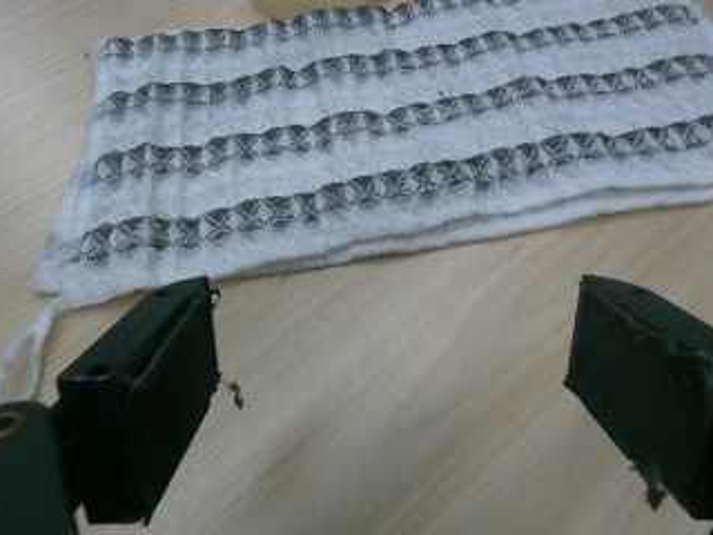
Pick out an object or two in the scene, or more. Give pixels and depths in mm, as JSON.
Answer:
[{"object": "cloth", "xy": [420, 134], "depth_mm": 183}]

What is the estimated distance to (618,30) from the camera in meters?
0.213

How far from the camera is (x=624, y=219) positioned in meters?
0.161

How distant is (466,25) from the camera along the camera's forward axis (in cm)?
22.1

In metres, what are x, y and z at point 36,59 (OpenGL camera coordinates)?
(-0.161, 0.105, -0.241)

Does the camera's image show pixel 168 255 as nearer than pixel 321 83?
Yes

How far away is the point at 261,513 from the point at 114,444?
0.066 meters

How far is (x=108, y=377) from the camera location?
0.062m

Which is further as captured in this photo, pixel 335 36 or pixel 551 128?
pixel 335 36

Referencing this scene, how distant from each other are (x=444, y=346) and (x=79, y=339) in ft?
0.365

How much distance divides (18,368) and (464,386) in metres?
0.131

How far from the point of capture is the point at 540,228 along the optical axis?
161 mm

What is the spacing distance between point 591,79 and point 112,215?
0.194 m

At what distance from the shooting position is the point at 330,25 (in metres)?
0.226

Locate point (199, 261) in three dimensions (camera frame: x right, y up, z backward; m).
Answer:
(-0.053, 0.002, -0.162)

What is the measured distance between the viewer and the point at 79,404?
0.063 m

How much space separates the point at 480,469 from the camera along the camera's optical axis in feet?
0.394

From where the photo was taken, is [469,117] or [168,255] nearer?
[168,255]
